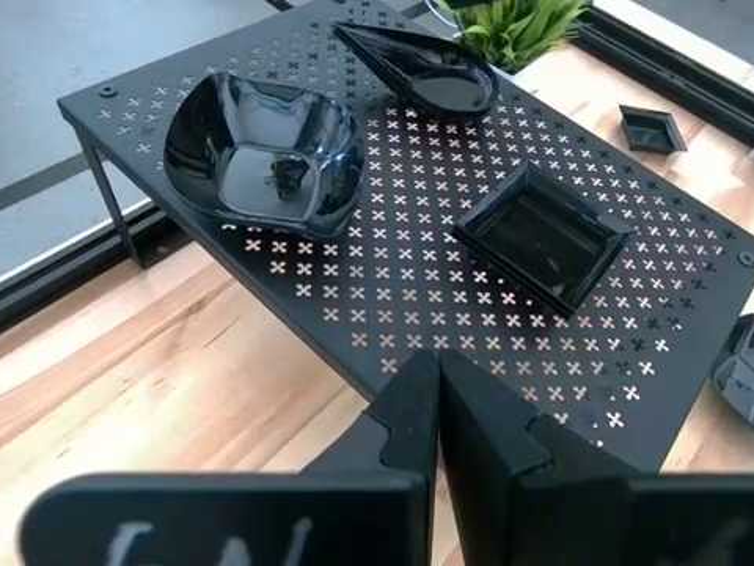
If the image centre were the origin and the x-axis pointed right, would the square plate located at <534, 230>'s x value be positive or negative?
Positive.

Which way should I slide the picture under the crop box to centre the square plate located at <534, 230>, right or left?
Left.

